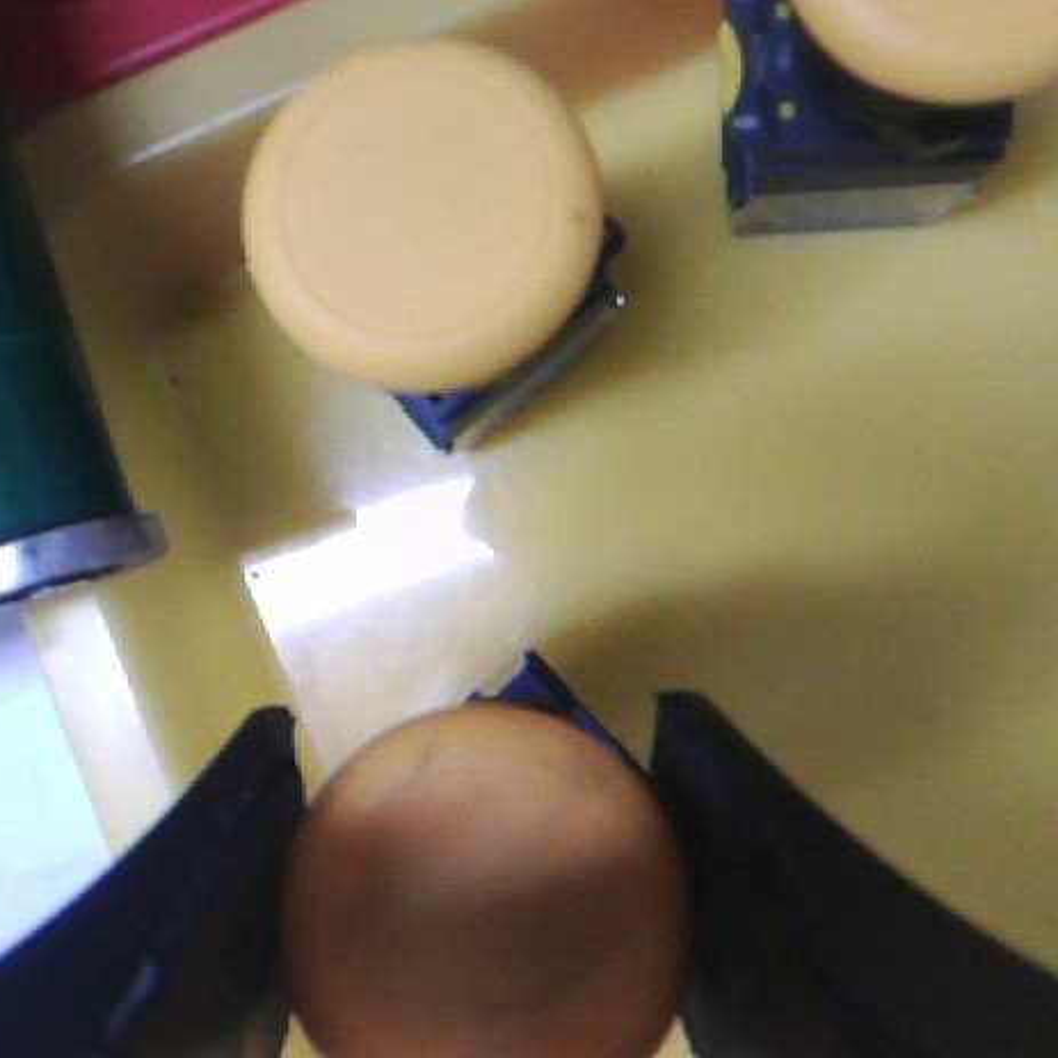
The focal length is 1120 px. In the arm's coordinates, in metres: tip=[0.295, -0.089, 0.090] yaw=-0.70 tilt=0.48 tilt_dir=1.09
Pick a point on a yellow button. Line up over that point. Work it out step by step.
Yellow button: at (490, 887)
Spot straight below the gripper: (497, 792)
Error right in the picture: about 0.002 m
Error up in the picture: about -0.004 m
Picture right, in the arm's axes = (cos(yaw), sin(yaw)) = (cos(-0.70), sin(-0.70)) = (0.765, -0.644)
Picture up, in the arm's axes = (-sin(yaw), cos(yaw)) = (0.644, 0.765)
Move = error right * picture right + error up * picture up = 0.002 * (0.765, -0.644) + (-0.004) * (0.644, 0.765) = (-0.001, -0.004) m
Target = tip + move = (0.295, -0.089) + (-0.001, -0.004) = (0.294, -0.093) m
Distance to move = sqrt((-0.001)^2 + (-0.004)^2) = 0.004 m
Lined up before moving (within 0.02 m)? 0.004 < 0.02, so yes
